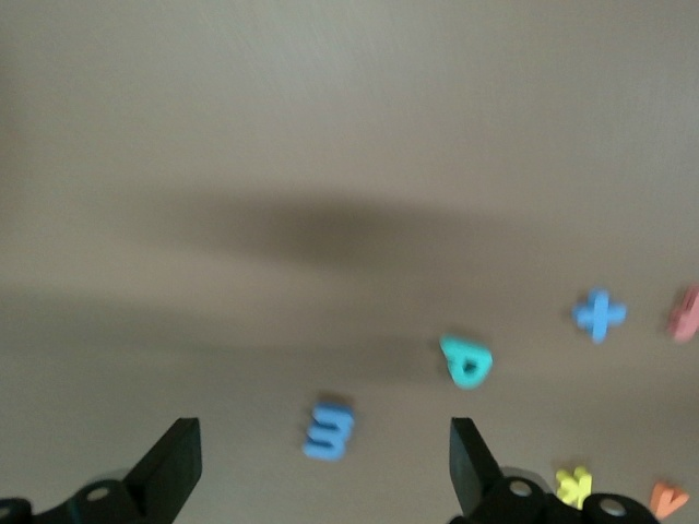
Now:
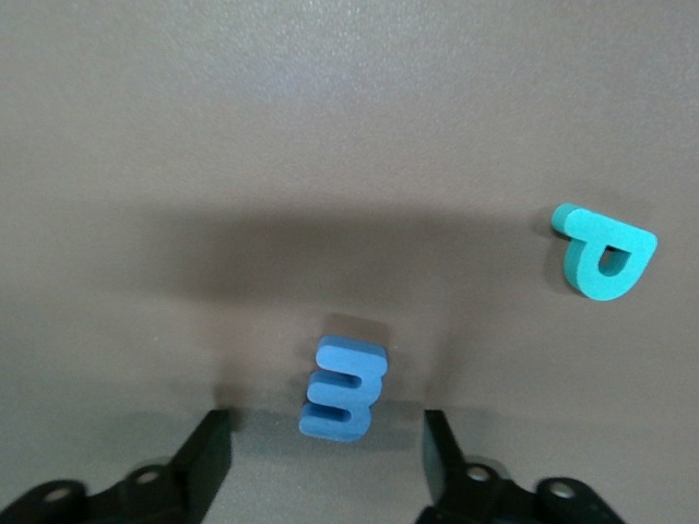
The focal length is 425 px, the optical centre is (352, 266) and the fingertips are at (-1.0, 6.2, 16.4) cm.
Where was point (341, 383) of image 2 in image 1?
[328, 429]
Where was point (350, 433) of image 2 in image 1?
[333, 456]
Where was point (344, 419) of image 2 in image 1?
[330, 449]
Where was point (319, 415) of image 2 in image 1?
[316, 446]
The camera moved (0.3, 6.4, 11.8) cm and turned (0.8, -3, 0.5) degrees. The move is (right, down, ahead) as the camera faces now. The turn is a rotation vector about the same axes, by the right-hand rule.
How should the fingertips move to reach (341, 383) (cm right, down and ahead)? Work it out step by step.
Match in image 1: (328, 429)
Lens distortion: small
Without the rotation = (328, 429) rotated by (-0.8, 3, -0.5) degrees = (352, 436)
Disparity in y = 436 − 383 = 53 px
Pixels from centre = 436 − 266 = 170 px
Depth = (focal length × move down − pixels from centre × move ahead) / disparity = (425 × 6.4 − 170 × 11.8) / 53 = (2720 − 2006) / 53 = 714 / 53 = 13.5 cm
Right of the camera = (x − centre x) × depth / focal length = (341 − 352) × 13.5 / 425 = -0.3 cm
Down from the camera = (y − centre y) × depth / focal length = (383 − 266) × 13.5 / 425 = 3.7 cm
Offset = (right, down, depth) − fingertips = (-0.3, 3.7, 13.5) − (-1.0, 6.2, 16.4) = (0.7, -2.5, -2.9) cm
Between the fingers? no
